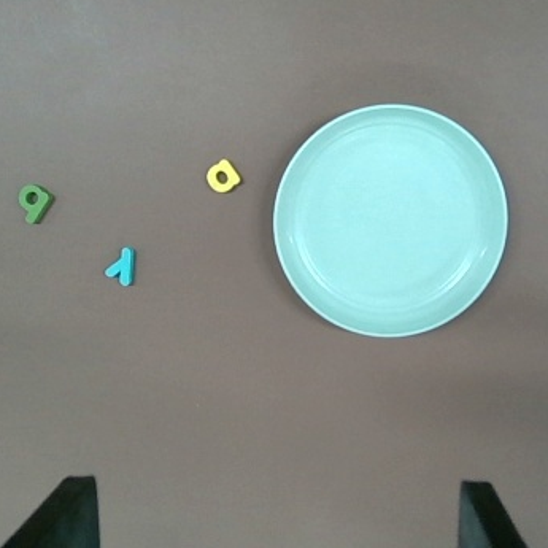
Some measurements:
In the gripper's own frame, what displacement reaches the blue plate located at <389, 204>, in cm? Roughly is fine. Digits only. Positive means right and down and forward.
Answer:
(7, -7, 39)
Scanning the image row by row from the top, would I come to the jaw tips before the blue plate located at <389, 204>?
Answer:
no
